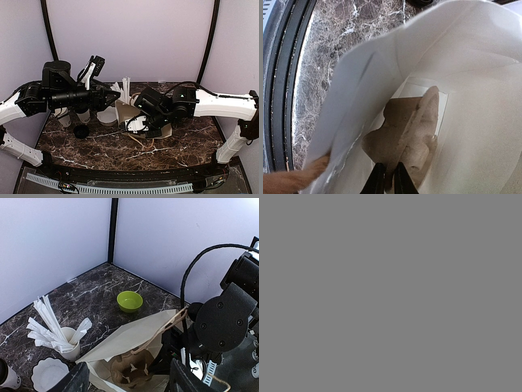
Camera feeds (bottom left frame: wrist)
How wide is the green bowl at (129, 301), so I know how far to open the claw, in centimeters? Leave out the unit.
Answer: 11.5
Which lies at the greater depth: the green bowl at (129, 301) or the brown cardboard cup carrier at (133, 370)?
Answer: green bowl
What's the length of the vector from the green bowl at (129, 301) to the brown cardboard cup carrier at (133, 370), in centimeters? Leave out the unit.
Answer: 37.2
